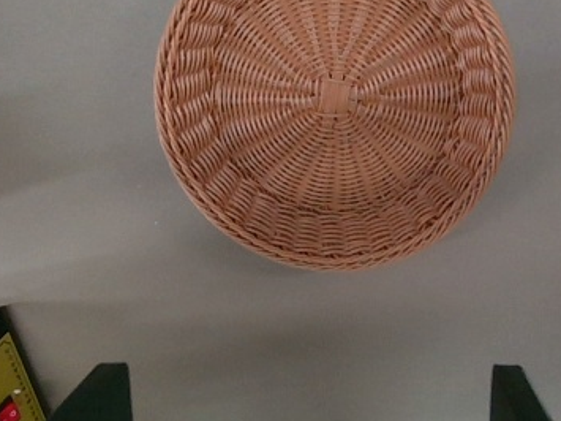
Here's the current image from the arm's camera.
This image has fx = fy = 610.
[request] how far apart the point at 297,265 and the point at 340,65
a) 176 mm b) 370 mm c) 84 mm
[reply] a
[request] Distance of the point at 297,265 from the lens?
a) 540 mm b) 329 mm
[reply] a
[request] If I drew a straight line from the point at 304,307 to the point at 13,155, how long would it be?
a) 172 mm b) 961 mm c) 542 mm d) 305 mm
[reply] d
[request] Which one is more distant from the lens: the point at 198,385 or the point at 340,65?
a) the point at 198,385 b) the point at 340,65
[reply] a
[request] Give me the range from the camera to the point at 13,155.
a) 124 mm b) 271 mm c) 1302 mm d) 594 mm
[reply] d
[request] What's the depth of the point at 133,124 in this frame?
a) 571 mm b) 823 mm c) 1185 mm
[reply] a
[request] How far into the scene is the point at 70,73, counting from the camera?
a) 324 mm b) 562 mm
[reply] b
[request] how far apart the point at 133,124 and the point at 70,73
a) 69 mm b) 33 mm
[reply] a
